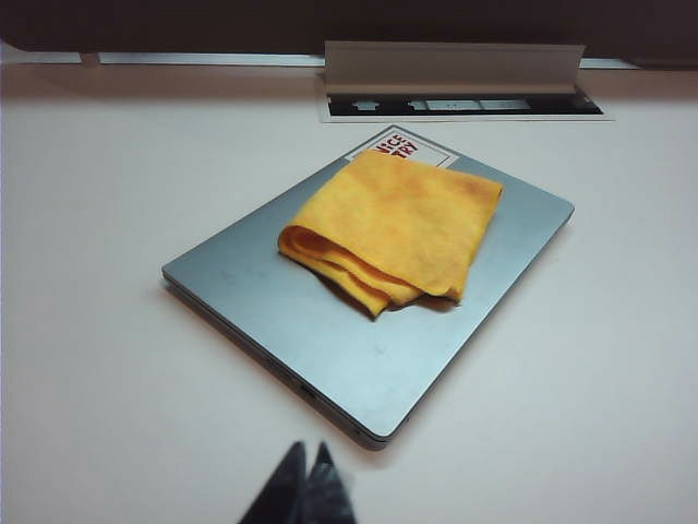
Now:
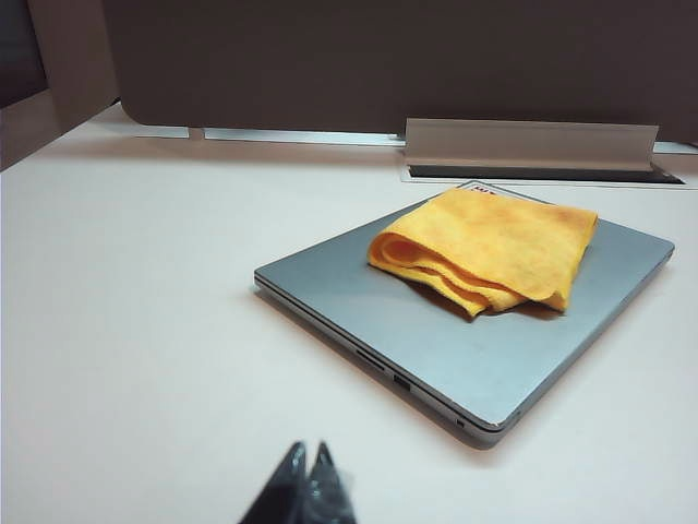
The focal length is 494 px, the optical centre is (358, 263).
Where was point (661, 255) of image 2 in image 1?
[560, 221]
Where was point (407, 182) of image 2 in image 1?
[326, 124]
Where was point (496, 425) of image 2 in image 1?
[386, 436]
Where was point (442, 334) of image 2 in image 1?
[346, 338]
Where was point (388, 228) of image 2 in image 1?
[296, 219]
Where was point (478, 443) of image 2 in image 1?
[372, 446]
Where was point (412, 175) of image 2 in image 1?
[332, 112]
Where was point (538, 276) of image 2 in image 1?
[437, 268]
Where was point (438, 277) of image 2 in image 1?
[345, 273]
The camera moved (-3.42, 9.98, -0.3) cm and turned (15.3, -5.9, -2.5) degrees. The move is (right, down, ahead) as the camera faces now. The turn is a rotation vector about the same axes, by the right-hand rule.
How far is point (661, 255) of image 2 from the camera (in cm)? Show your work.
In image 1: (560, 221)
Lens distortion: small
Without the rotation = (560, 221) rotated by (-15.3, 5.9, 2.5) degrees = (625, 366)
Parallax in y = 366 − 255 = 111 px
Pixels from centre = 366 − 263 = 103 px
Depth = (focal length × move down − pixels from centre × move ahead) / parallax = (494 × 9.98 − 103 × (-0.3)) / 111 = (4930.12 − (-30.9)) / 111 = 4961.02 / 111 = 44.7 cm
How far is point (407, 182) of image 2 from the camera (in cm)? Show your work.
In image 1: (326, 124)
Lens distortion: small
Without the rotation = (326, 124) rotated by (-15.3, 5.9, 2.5) degrees = (380, 259)
Parallax in y = 259 − 182 = 77 px
Pixels from centre = 259 − 263 = -4 px
Depth = (focal length × move down − pixels from centre × move ahead) / parallax = (494 × 9.98 − (-4) × (-0.3)) / 77 = (4930.12 − 1.2) / 77 = 4928.92 / 77 = 64.0 cm
